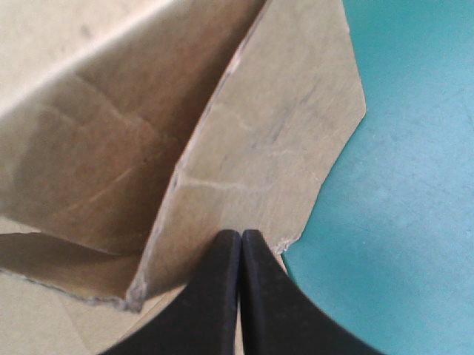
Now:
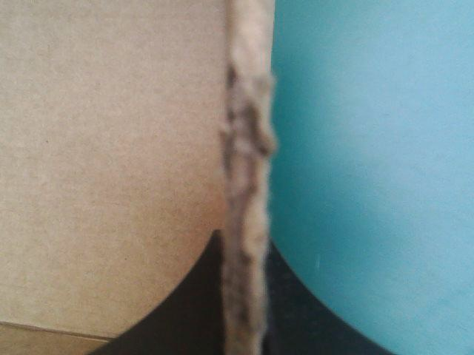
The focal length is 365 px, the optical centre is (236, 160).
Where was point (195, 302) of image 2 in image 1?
on the gripper
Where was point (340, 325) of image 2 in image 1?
on the gripper
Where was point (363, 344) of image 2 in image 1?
on the gripper
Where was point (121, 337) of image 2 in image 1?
on the gripper
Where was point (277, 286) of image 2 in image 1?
on the gripper
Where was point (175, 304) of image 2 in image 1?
on the gripper
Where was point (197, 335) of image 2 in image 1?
on the gripper
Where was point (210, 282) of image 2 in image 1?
on the gripper
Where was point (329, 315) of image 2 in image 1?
on the gripper
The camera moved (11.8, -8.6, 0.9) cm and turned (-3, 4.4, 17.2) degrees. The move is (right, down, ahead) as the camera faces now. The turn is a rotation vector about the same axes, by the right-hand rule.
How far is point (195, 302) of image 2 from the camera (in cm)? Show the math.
In image 1: it moves with the camera, so can't triangulate
Depth ≈ 7.7 cm
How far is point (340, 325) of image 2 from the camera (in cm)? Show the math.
In image 1: it moves with the camera, so can't triangulate
Depth ≈ 6.9 cm
